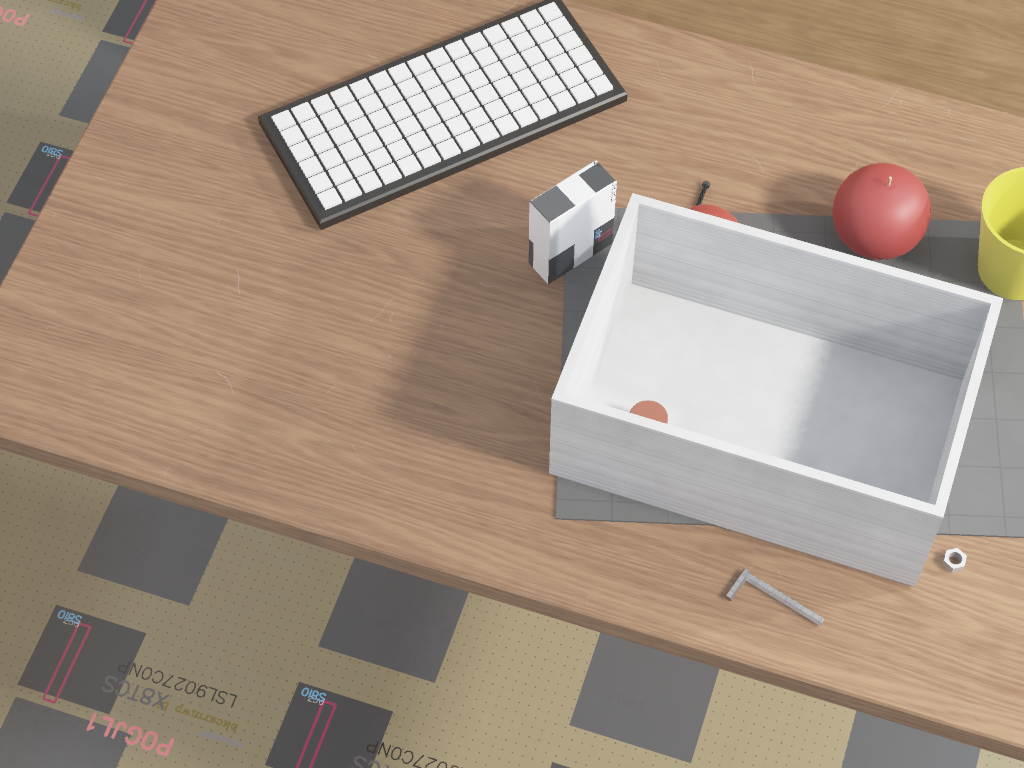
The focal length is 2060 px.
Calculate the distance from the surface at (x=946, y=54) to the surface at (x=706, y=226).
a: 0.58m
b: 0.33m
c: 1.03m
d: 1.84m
a
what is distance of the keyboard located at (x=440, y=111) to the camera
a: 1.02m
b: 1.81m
b
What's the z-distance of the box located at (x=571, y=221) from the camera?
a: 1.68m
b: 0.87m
a
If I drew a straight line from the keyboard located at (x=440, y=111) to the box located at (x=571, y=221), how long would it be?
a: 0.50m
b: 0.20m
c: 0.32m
b
